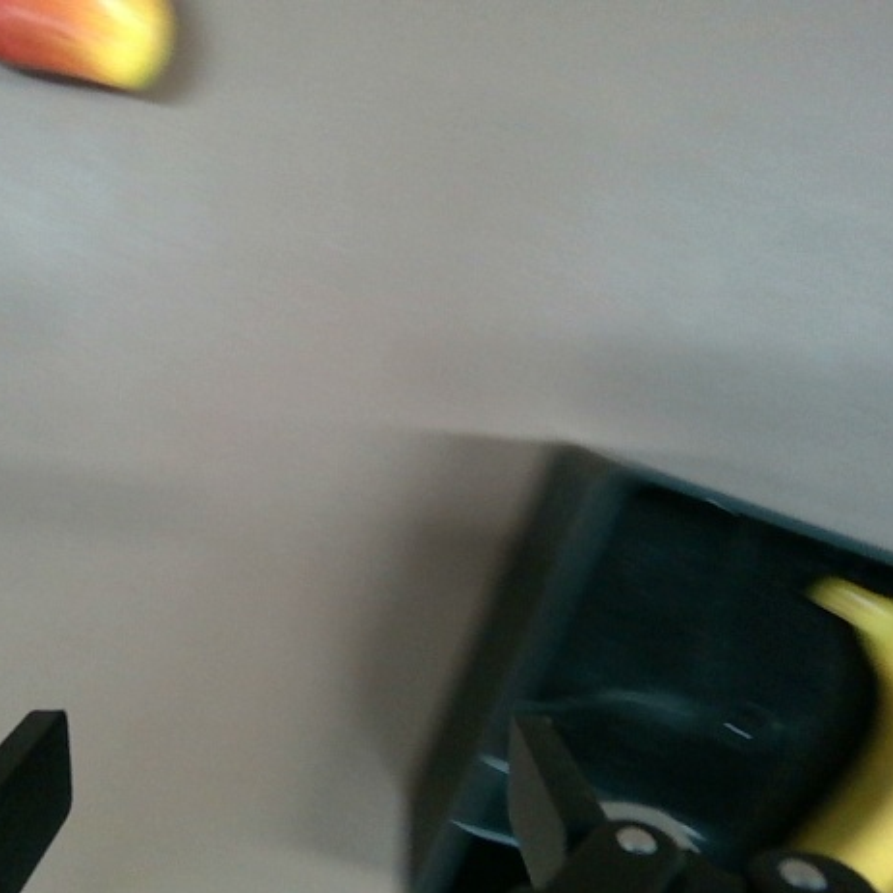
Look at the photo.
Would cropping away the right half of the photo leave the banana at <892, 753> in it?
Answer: no
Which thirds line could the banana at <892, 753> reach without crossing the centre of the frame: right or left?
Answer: right
